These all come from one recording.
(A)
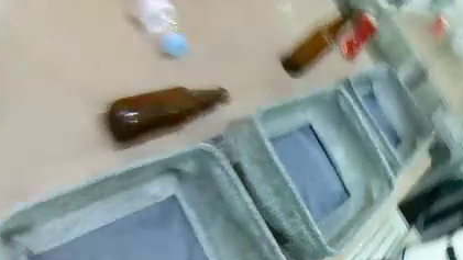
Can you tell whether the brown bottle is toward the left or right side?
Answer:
left
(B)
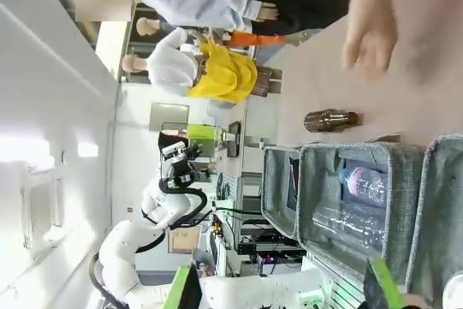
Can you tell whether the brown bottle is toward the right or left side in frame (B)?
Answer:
right
